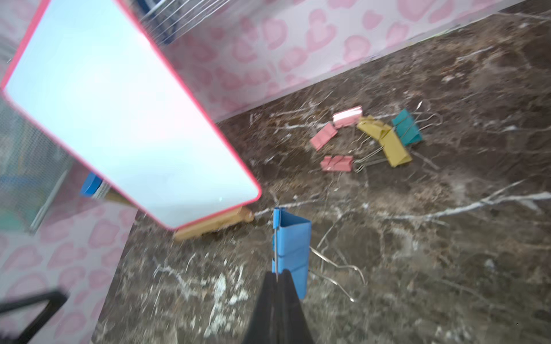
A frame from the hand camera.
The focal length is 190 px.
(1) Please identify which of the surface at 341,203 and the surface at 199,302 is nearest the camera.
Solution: surface at 341,203
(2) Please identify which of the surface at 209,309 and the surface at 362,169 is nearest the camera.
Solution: surface at 362,169
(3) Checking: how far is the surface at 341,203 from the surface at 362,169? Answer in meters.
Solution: 0.065
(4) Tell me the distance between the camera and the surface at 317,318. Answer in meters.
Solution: 0.283
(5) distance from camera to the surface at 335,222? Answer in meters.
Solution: 0.320
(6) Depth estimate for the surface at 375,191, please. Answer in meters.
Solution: 0.305
